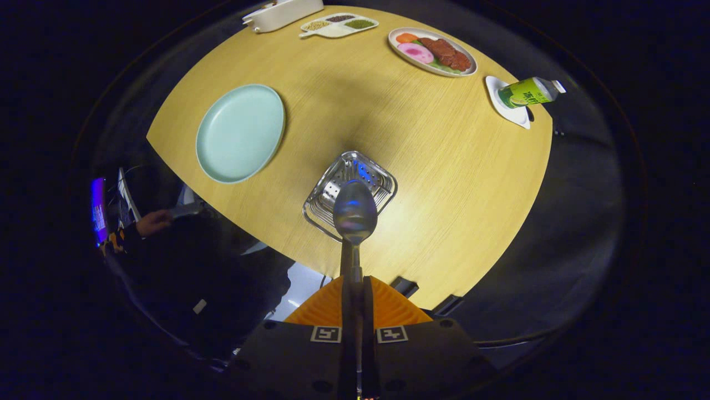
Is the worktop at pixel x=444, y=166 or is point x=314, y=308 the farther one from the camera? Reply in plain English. Of the worktop at pixel x=444, y=166 and point x=314, y=308, the one sitting further away is the worktop at pixel x=444, y=166.
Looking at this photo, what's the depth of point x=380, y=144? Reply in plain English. The camera is separated from point x=380, y=144 by 27.1 cm.
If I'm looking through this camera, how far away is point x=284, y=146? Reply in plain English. From the viewpoint of this photo, point x=284, y=146 is 27.0 cm away.
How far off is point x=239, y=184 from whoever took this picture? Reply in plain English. Seen from the camera, point x=239, y=184 lies at a depth of 28.4 cm.
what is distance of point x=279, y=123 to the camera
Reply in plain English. From where the picture was taken, point x=279, y=123 is about 24.7 cm away.
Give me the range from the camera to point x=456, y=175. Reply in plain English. Point x=456, y=175 has a depth from the camera of 28.1 cm.
